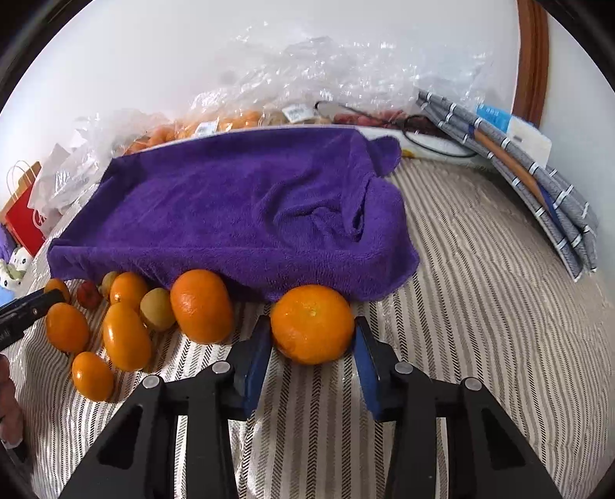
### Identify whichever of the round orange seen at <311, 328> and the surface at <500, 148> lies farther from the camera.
surface at <500, 148>

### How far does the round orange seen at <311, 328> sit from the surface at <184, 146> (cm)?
30.8

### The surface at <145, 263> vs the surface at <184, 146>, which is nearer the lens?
surface at <145, 263>

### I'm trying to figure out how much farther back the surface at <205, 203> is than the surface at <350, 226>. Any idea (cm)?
5.9

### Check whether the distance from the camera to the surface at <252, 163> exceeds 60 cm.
no

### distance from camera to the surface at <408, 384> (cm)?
6.1

